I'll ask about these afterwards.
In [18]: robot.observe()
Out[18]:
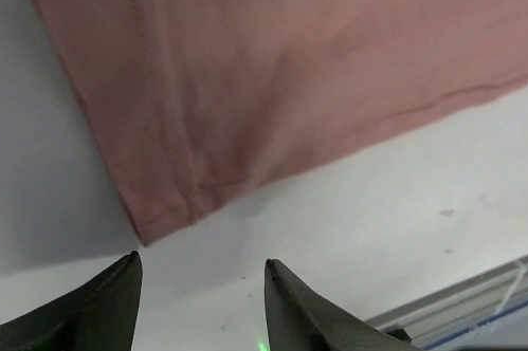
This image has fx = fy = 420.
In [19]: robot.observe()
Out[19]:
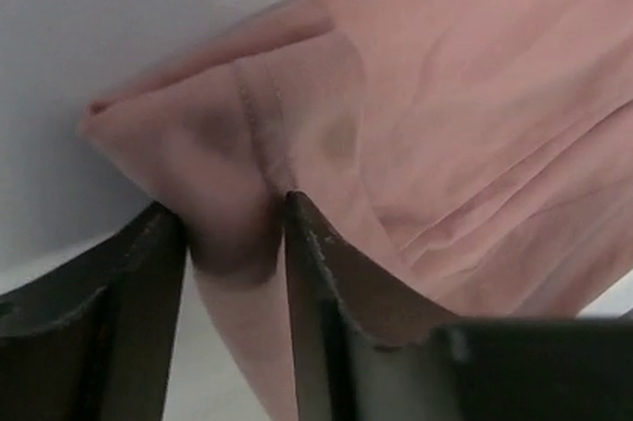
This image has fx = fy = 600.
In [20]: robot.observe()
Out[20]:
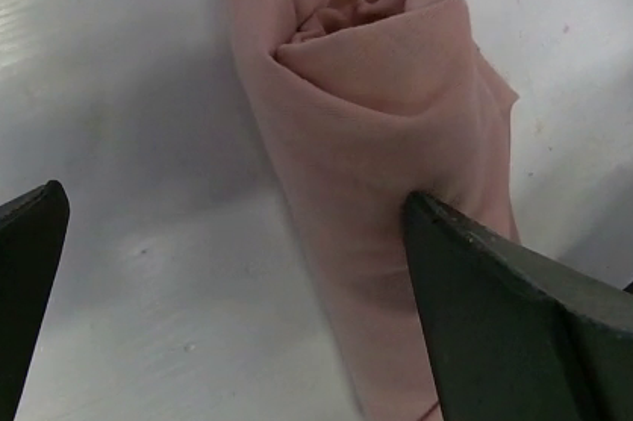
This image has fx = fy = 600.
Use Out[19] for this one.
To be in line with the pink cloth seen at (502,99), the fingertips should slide 8.1cm right.
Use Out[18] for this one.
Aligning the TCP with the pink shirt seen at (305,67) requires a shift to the right.
